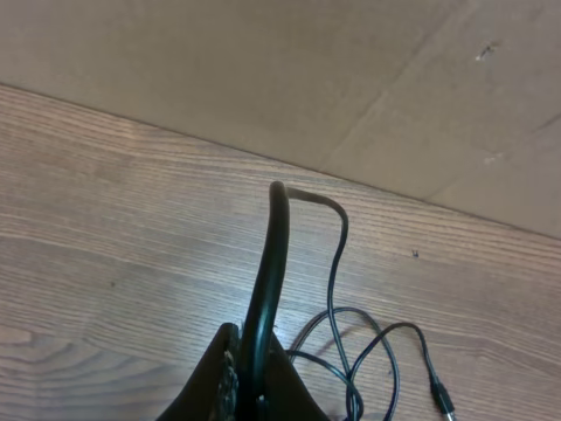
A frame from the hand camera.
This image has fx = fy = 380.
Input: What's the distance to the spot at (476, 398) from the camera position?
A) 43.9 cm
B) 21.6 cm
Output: A
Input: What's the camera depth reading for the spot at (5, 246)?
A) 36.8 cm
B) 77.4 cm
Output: A
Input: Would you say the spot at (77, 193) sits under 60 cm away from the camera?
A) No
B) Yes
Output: B
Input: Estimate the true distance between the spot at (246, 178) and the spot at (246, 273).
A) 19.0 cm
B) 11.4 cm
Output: B
